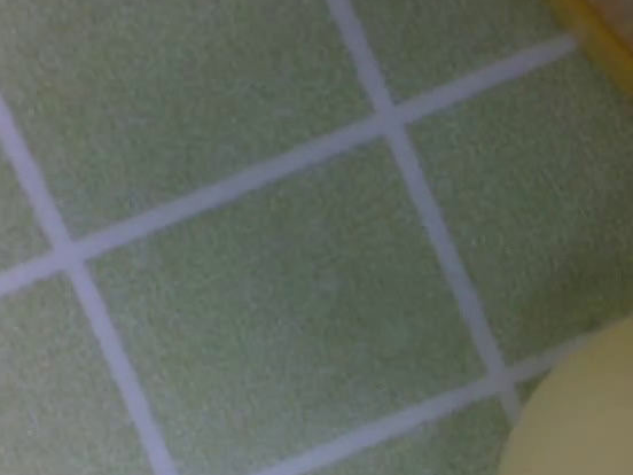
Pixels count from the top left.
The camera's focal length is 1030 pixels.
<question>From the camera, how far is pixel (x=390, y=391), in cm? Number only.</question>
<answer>14.4</answer>
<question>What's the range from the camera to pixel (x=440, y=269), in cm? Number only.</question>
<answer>14.3</answer>
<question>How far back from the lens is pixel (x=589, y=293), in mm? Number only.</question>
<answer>141</answer>
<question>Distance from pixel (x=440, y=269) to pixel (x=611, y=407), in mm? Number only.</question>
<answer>36</answer>
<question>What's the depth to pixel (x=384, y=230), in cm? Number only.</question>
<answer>14.3</answer>
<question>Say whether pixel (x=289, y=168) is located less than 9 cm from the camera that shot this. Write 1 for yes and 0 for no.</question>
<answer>0</answer>
